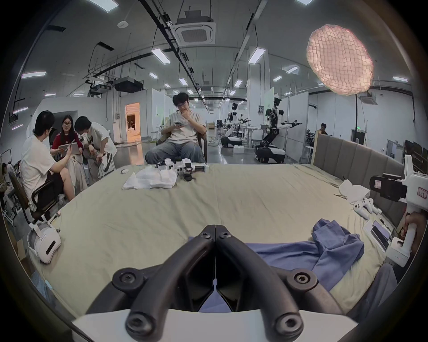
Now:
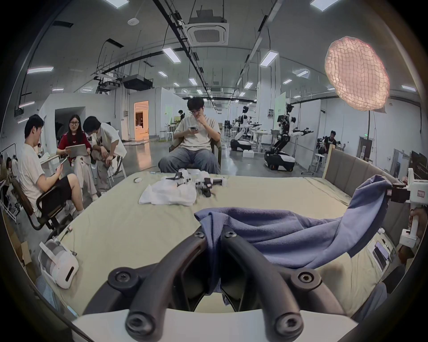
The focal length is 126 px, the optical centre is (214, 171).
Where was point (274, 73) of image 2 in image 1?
[263, 70]
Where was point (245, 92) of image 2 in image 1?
[235, 90]
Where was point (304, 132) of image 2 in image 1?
[293, 124]
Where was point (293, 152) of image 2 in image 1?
[283, 145]
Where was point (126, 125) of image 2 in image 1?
[118, 127]
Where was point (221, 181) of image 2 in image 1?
[203, 167]
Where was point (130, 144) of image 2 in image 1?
[122, 146]
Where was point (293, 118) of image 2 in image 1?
[280, 111]
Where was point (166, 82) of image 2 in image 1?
[157, 84]
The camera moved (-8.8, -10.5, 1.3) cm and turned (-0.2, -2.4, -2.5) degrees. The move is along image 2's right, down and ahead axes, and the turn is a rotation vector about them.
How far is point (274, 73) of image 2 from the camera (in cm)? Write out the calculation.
Same point in image 1: (263, 70)
Lens distortion: too large to triangulate
Depth ≈ 440.9 cm
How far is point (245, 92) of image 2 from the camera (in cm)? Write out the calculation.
Same point in image 1: (235, 90)
Lens distortion: too large to triangulate
Depth ≈ 628.7 cm
